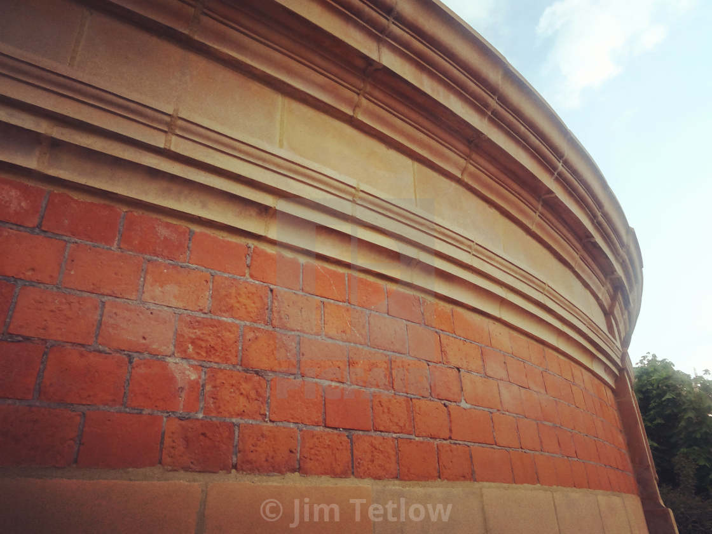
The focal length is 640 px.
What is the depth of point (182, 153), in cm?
78.9
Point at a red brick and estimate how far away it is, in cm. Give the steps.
Pixel: (54, 315)
Opposite edges: (15, 310), (105, 316)
Apparent size = sqrt((105 - 15)**2 + (316 - 310)**2) = 90 px
True size ~ 9.5 cm
Depth = focal length * true size / apparent size = 640 * 9.5 / 90 = 67.6 cm
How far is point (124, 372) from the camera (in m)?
0.69
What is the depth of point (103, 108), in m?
0.75
